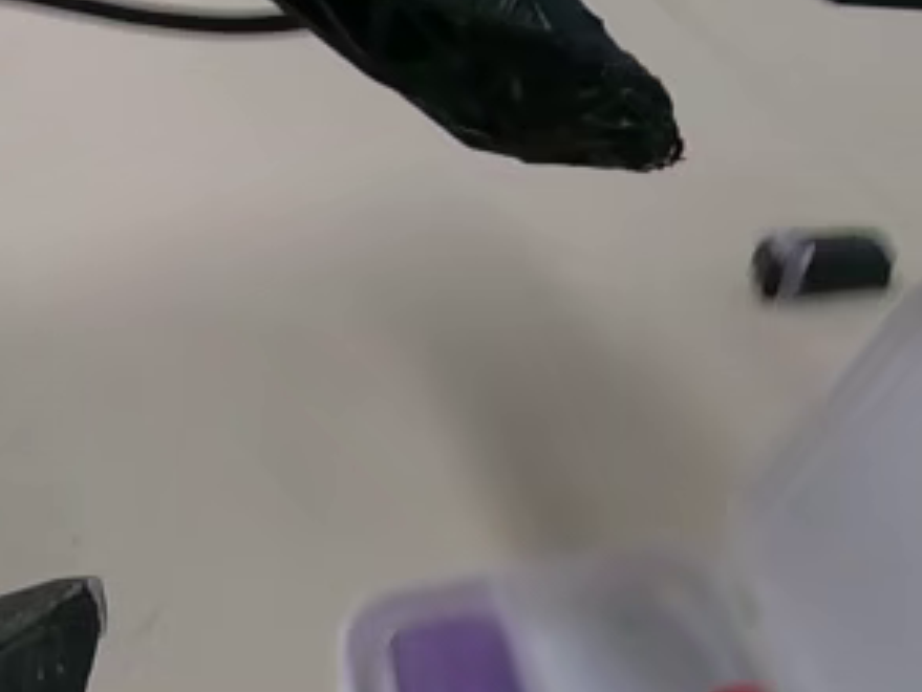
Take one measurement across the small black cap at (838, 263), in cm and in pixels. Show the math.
Actual size ≈ 4.0 cm
Endpoints: (750, 270), (891, 259)
Apparent size = √((891 − 750)² + (270 − 259)²) = 141 px
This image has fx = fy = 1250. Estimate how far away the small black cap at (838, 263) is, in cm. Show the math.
Depth = focal length × actual size / apparent size = 1250 × 4.0 / 141 = 35.5 cm
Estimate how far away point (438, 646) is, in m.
0.274
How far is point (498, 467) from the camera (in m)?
0.320
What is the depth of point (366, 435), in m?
0.333
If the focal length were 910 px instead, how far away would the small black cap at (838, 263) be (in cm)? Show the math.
Depth = focal length × actual size / apparent size = 910 × 4.0 / 141 = 25.8 cm
